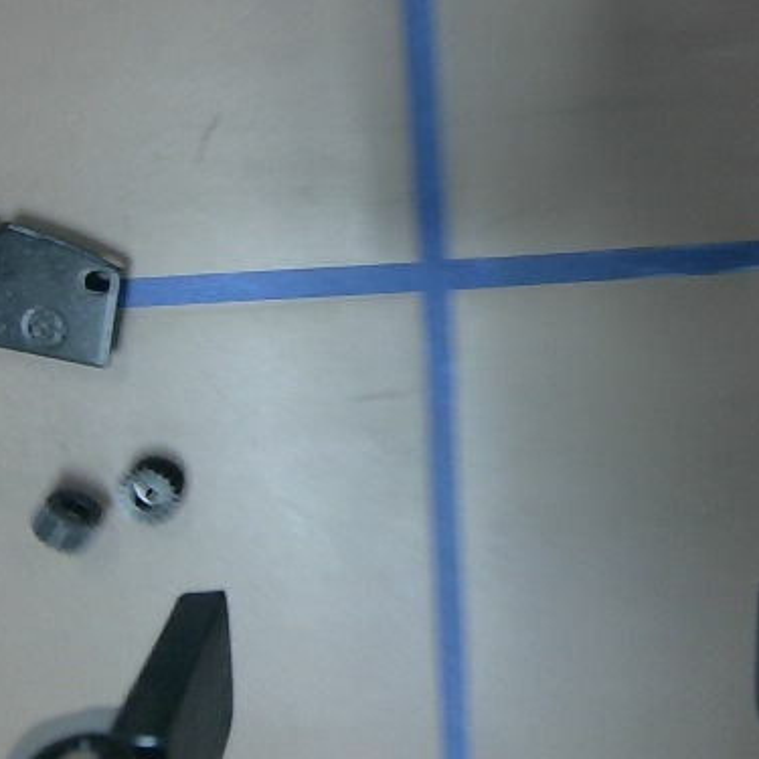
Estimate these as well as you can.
Question: how far sideways is the small black toothed bearing gear at pixel <152, 486> from the tool tip
Answer: 11.1 centimetres to the left.

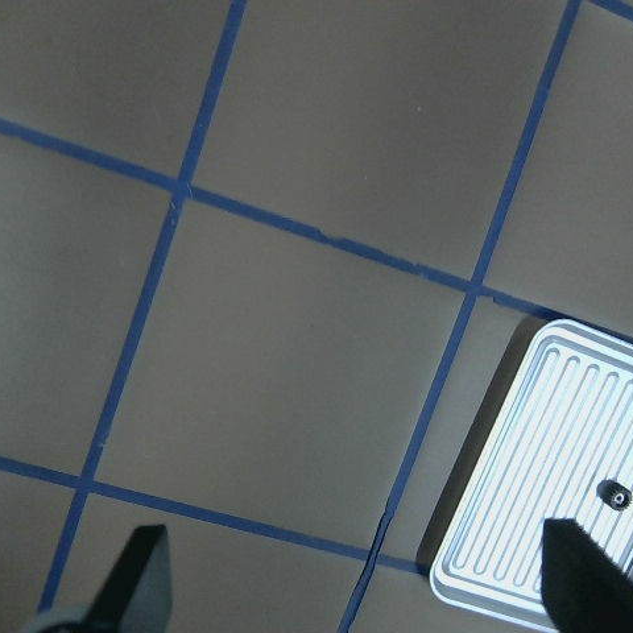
Question: how far sideways is the ribbed silver tray at pixel <598, 409> from the tool tip
Answer: 23.4 centimetres to the right.

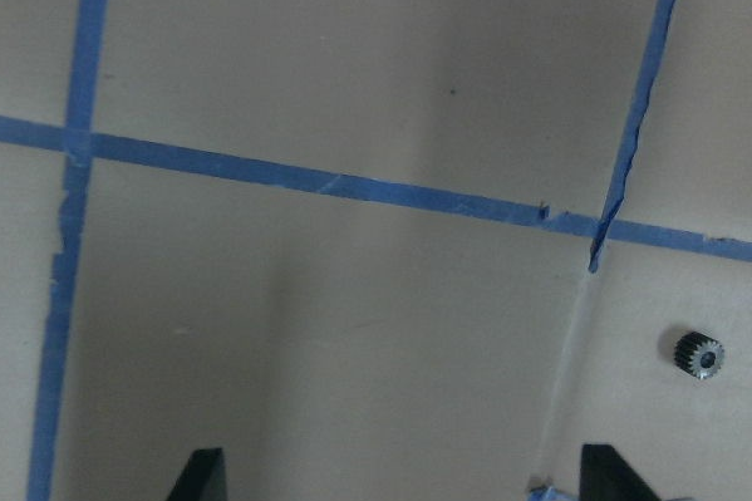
Question: how far sideways is the small black toothed bearing gear at pixel <697, 354> from the tool tip
Answer: 15.0 centimetres to the right.

